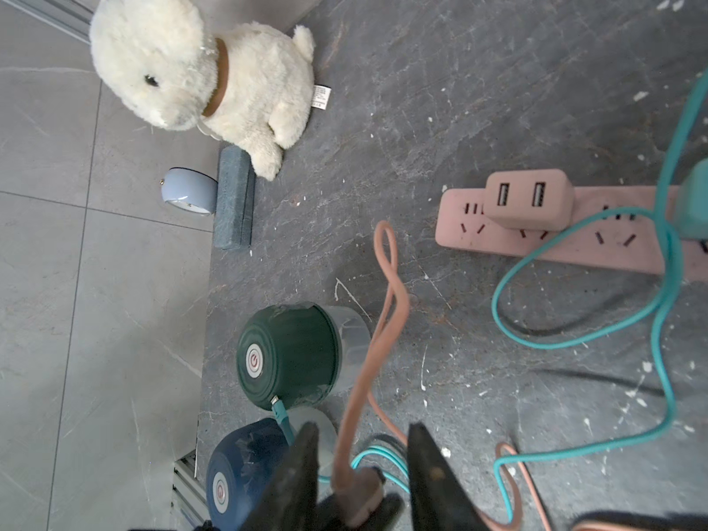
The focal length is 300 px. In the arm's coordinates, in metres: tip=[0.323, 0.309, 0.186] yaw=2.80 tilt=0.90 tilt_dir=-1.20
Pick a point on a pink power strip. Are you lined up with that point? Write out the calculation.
Pink power strip: pixel (588, 249)
Where the gripper would land, going straight down: (368, 435)
Error right in the image ≈ 0.055 m
Error up in the image ≈ 0.075 m
Image right, in the arm's axes = (cos(yaw), sin(yaw)) = (cos(2.80), sin(2.80)) = (-0.942, 0.335)
Image up, in the arm's axes = (-sin(yaw), cos(yaw)) = (-0.335, -0.942)
Move = error right × image right + error up × image up = 0.055 × (-0.942, 0.335) + 0.075 × (-0.335, -0.942) = (-0.077, -0.052) m
Target = tip + move = (0.323, 0.309) + (-0.077, -0.052) = (0.246, 0.257) m
Length of the move = √((-0.077)² + (-0.052)²) = 0.093 m
Lined up (within 0.02 m)? 0.093 ≥ 0.02, so no
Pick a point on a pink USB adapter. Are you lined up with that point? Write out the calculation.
Pink USB adapter: pixel (527, 200)
Where the gripper would land, going straight down: (368, 435)
Error right in the image ≈ 0.033 m
Error up in the image ≈ 0.096 m
Image right, in the arm's axes = (cos(yaw), sin(yaw)) = (cos(2.80), sin(2.80)) = (-0.942, 0.335)
Image up, in the arm's axes = (-sin(yaw), cos(yaw)) = (-0.335, -0.942)
Move = error right × image right + error up × image up = 0.033 × (-0.942, 0.335) + 0.096 × (-0.335, -0.942) = (-0.063, -0.079) m
Target = tip + move = (0.323, 0.309) + (-0.063, -0.079) = (0.260, 0.230) m
Length of the move = √((-0.063)² + (-0.079)²) = 0.101 m
Lined up (within 0.02 m)? 0.101 ≥ 0.02, so no
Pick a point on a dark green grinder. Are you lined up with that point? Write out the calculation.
Dark green grinder: pixel (289, 355)
Where the gripper would land, going straight down: (368, 435)
Error right in the image ≈ -0.136 m
Error up in the image ≈ 0.008 m
Image right, in the arm's axes = (cos(yaw), sin(yaw)) = (cos(2.80), sin(2.80)) = (-0.942, 0.335)
Image up, in the arm's axes = (-sin(yaw), cos(yaw)) = (-0.335, -0.942)
Move = error right × image right + error up × image up = -0.136 × (-0.942, 0.335) + 0.008 × (-0.335, -0.942) = (0.125, -0.053) m
Target = tip + move = (0.323, 0.309) + (0.125, -0.053) = (0.448, 0.256) m
Length of the move = √(0.125² + (-0.053)²) = 0.136 m
Lined up (within 0.02 m)? 0.136 ≥ 0.02, so no
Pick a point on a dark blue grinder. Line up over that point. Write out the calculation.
Dark blue grinder: pixel (242, 474)
Where the gripper would land, going straight down: (368, 435)
Error right in the image ≈ -0.191 m
Error up in the image ≈ -0.086 m
Image right, in the arm's axes = (cos(yaw), sin(yaw)) = (cos(2.80), sin(2.80)) = (-0.942, 0.335)
Image up, in the arm's axes = (-sin(yaw), cos(yaw)) = (-0.335, -0.942)
Move = error right × image right + error up × image up = -0.191 × (-0.942, 0.335) + (-0.086) × (-0.335, -0.942) = (0.209, 0.017) m
Target = tip + move = (0.323, 0.309) + (0.209, 0.017) = (0.532, 0.326) m
Length of the move = √(0.209² + 0.017²) = 0.210 m
Lined up already (within 0.02 m)? 0.210 ≥ 0.02, so no
